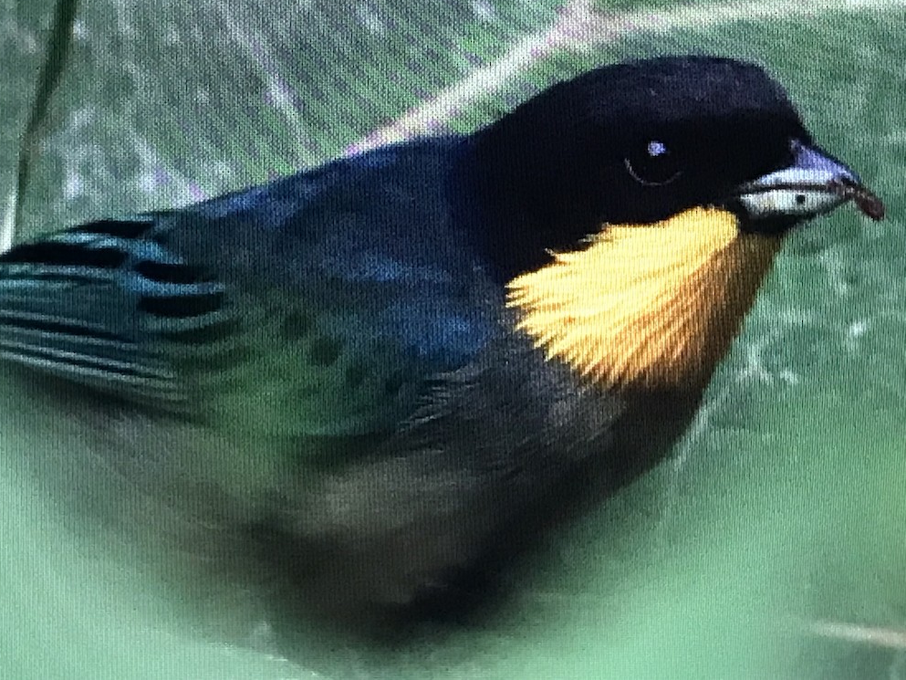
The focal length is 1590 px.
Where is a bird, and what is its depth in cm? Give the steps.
Location: (429, 324)
Edges: (94, 423), (869, 193)
Size in the image = sqrt((869 - 94)**2 + (423 - 193)**2) = 808 px
True size ~ 7.6 cm
Depth = focal length * true size / size in the image = 1590 * 7.6 / 808 = 15.0 cm
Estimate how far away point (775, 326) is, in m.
0.152
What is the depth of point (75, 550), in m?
0.152
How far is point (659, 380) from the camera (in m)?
0.151
